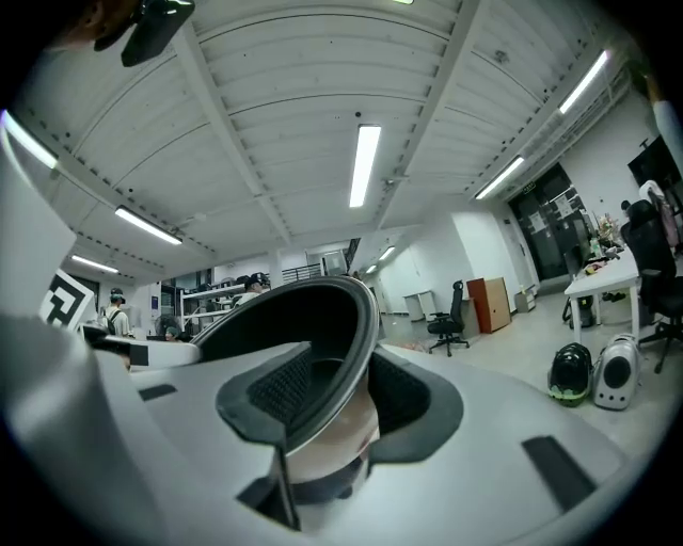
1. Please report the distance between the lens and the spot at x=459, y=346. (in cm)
213.3
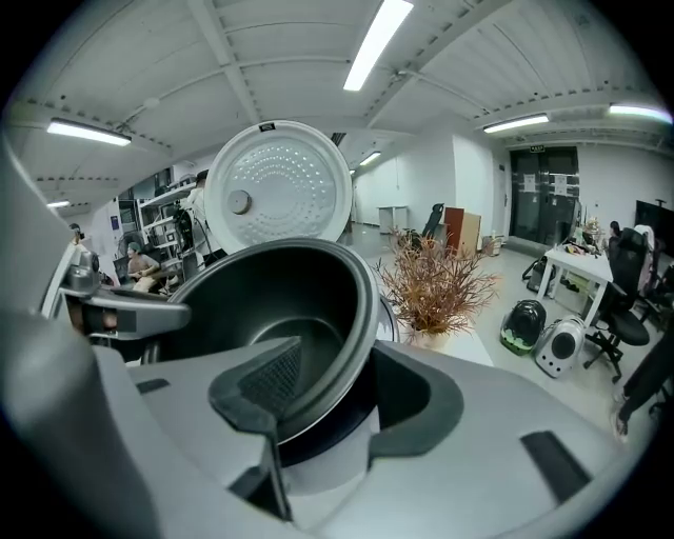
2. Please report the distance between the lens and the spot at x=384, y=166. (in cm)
406.0
